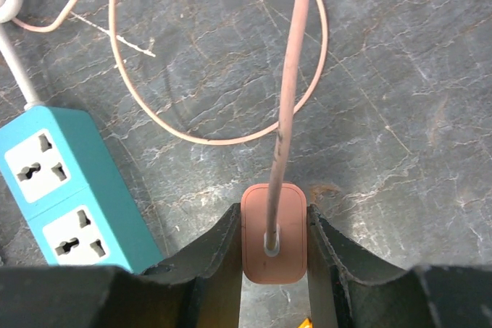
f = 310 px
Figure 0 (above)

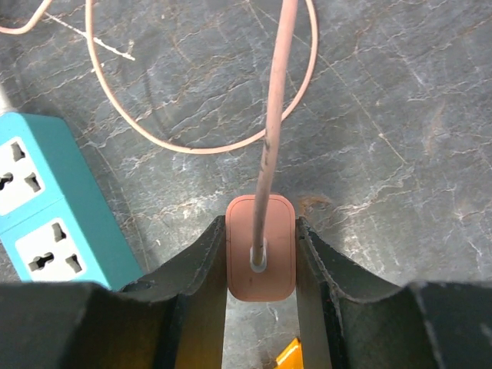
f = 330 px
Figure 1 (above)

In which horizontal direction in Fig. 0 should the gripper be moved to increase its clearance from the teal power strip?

right

